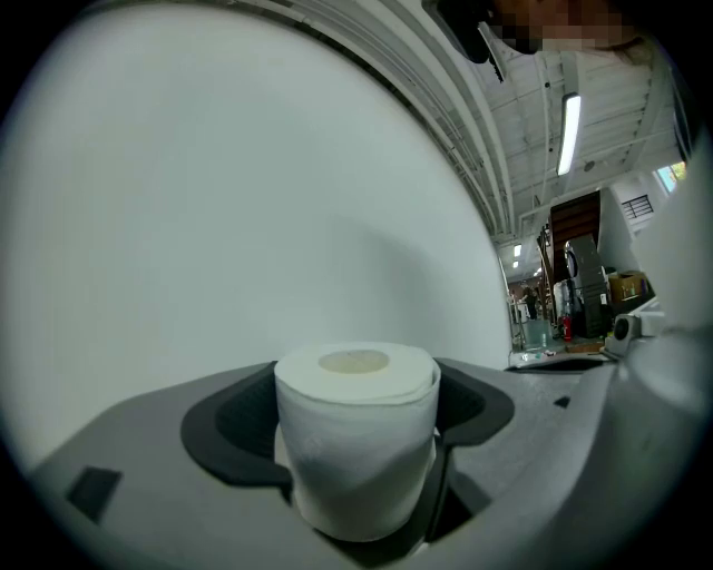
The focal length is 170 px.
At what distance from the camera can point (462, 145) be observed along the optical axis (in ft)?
3.570

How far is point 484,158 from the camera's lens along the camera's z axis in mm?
1094

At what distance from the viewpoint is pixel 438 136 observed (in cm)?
103.3

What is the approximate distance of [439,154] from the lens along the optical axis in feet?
3.244

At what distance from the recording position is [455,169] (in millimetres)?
1330

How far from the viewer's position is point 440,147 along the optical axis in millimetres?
1125

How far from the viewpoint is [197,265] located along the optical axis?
0.106 metres

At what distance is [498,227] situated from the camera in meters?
2.373
